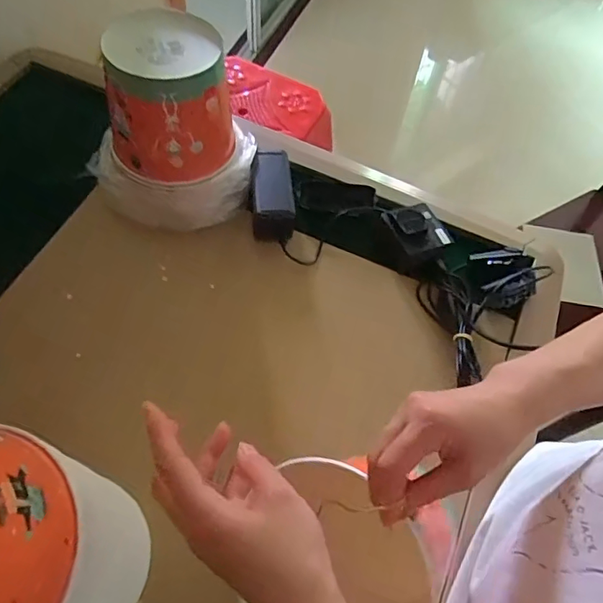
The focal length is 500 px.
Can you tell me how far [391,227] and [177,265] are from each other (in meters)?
0.286

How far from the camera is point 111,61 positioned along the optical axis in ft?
1.716

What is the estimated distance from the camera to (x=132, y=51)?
21.51 inches

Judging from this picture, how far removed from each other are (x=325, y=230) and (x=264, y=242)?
0.281 feet

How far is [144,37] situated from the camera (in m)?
0.559

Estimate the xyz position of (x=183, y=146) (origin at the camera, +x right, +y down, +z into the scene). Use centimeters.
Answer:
(-13.9, -18.2, 58.3)

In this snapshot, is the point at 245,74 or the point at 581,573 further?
the point at 245,74

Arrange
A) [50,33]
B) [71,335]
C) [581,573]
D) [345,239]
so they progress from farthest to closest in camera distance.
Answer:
[50,33] > [345,239] > [71,335] > [581,573]

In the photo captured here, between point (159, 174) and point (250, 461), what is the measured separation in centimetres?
42.4

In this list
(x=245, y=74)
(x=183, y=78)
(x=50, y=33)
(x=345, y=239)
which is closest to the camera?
(x=183, y=78)

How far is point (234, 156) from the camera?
64.9cm

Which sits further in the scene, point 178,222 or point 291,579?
point 178,222

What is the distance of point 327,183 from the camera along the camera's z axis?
701 millimetres

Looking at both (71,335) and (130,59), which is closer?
(130,59)

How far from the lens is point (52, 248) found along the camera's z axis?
626 mm

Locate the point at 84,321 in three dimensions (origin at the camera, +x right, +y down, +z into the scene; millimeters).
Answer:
(-270, 25, 620)

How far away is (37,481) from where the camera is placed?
29.1 cm

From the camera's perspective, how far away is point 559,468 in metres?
0.423

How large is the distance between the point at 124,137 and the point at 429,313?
42.7cm

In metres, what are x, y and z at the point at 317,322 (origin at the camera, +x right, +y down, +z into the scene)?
(0.021, 0.027, 0.647)

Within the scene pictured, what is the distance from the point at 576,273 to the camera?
3.528 ft

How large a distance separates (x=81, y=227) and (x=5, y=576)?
48.4 centimetres

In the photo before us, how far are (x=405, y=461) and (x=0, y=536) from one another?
0.224 m
